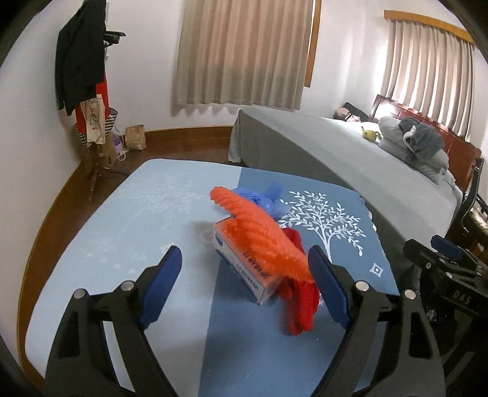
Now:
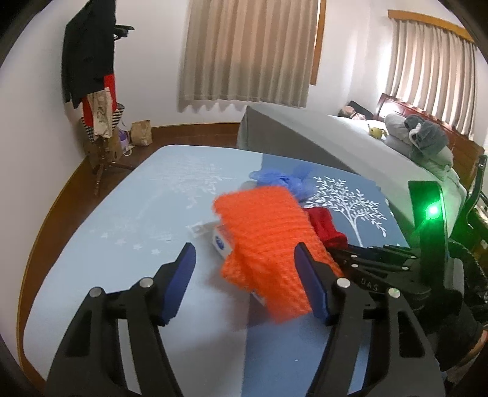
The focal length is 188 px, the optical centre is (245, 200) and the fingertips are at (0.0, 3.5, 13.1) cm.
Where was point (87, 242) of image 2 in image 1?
[75, 260]
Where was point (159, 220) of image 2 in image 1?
[137, 240]
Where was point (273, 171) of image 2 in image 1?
[245, 191]
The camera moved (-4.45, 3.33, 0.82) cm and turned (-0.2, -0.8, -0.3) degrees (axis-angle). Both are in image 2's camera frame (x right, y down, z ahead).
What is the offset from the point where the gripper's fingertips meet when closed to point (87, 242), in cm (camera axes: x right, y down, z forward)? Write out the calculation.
Match in image 1: (75, 260)
Lens distortion: too large to triangulate
Estimated depth ~ 19.3 cm
Right of the camera ~ -22.9 cm
Down from the camera ~ 6.0 cm
From the fingertips = (right, down, depth) - fingertips = (-22.9, 6.0, 19.3) - (0.0, 3.5, 13.1) = (-22.9, 2.5, 6.2) cm
Is that point where the fingertips would close? no
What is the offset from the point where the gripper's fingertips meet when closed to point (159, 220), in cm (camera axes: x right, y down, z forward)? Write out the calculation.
Match in image 1: (137, 240)
Lens distortion: too large to triangulate
Estimated depth ~ 25.2 cm
Right of the camera ~ -12.4 cm
Down from the camera ~ 2.9 cm
From the fingertips = (right, down, depth) - fingertips = (-12.4, 2.9, 25.2) - (0.0, 3.5, 13.1) = (-12.4, -0.6, 12.1) cm
Is that point where the fingertips would close? no
